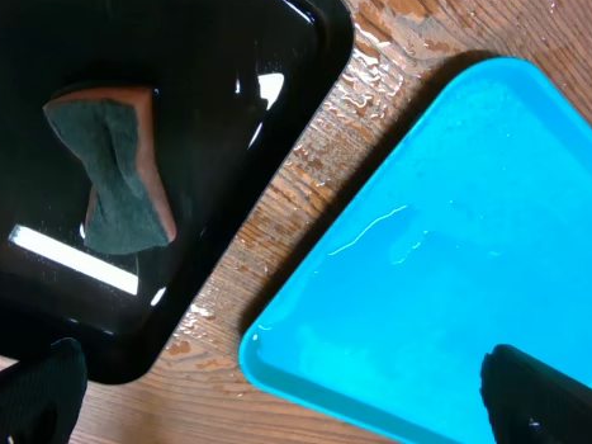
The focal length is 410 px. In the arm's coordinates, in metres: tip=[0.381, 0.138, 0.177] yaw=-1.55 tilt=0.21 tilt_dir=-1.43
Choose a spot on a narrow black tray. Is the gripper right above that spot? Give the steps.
Narrow black tray: at (246, 127)
Where the gripper would land: (227, 151)
Gap right in the picture ≈ 0.012 m
Gap up in the picture ≈ 0.015 m
Picture right, in the arm's axes = (cos(yaw), sin(yaw)) = (cos(-1.55), sin(-1.55)) = (0.021, -1.000)
Picture up, in the arm's axes = (-sin(yaw), cos(yaw)) = (1.000, 0.021)
Move = gap right × picture right + gap up × picture up = 0.012 × (0.021, -1.000) + 0.015 × (1.000, 0.021) = (0.015, -0.012) m
Target = tip + move = (0.381, 0.138) + (0.015, -0.012) = (0.396, 0.126) m
Length of the move = √(0.015² + (-0.012)²) = 0.019 m
Lined up (within 0.02 m)? 0.019 < 0.02, so yes
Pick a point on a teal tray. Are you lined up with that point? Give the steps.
Teal tray: at (487, 241)
Where the gripper would land: (227, 151)
Gap right in the picture ≈ 0.200 m
Gap up in the picture ≈ -0.081 m
Picture right, in the arm's axes = (cos(yaw), sin(yaw)) = (cos(-1.55), sin(-1.55)) = (0.021, -1.000)
Picture up, in the arm's axes = (-sin(yaw), cos(yaw)) = (1.000, 0.021)
Move = gap right × picture right + gap up × picture up = 0.200 × (0.021, -1.000) + (-0.081) × (1.000, 0.021) = (-0.077, -0.202) m
Target = tip + move = (0.381, 0.138) + (-0.077, -0.202) = (0.304, -0.064) m
Length of the move = √((-0.077)² + (-0.202)²) = 0.216 m
Lined up (within 0.02 m)? 0.216 ≥ 0.02, so no
